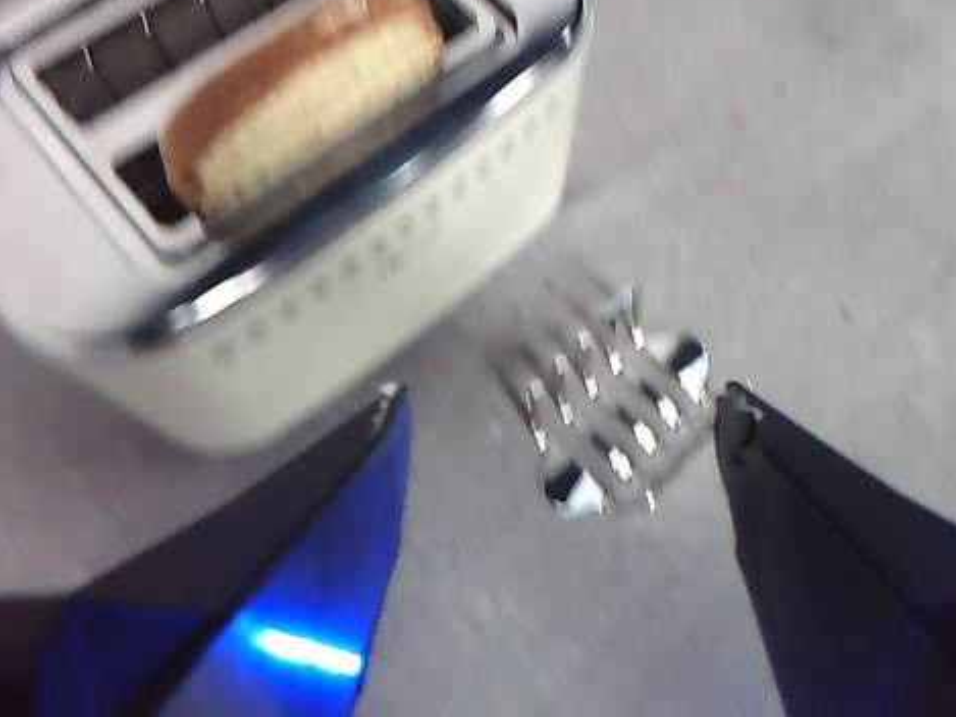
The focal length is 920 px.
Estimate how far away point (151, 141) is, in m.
0.339
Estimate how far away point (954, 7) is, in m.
0.614
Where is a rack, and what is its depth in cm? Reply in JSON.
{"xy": [608, 394], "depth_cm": 49.1}
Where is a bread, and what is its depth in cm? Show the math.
Location: (300, 98)
Endpoints: (168, 178), (429, 8)
Apparent size = sqrt((429 - 168)^2 + (178 - 8)^2) = 311 px
Actual size: about 10.7 cm
Depth = focal length * actual size / apparent size = 920 * 10.7 / 311 = 31.7 cm
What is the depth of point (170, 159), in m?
0.302
